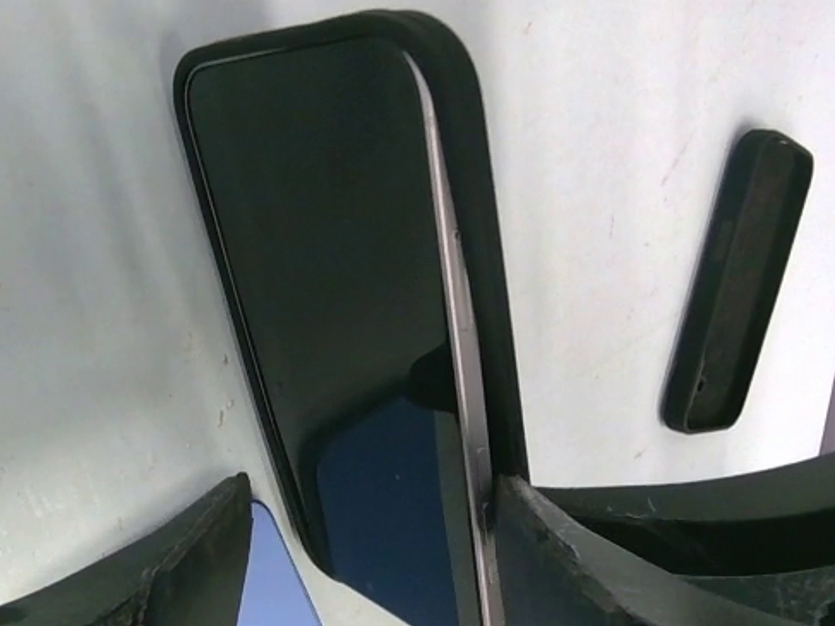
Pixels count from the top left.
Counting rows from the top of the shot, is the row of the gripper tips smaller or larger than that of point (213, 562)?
smaller

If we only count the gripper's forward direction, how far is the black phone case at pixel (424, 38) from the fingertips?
roughly 1.2 inches

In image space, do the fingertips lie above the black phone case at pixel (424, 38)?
no

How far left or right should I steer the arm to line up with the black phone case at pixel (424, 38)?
right 0.4 inches

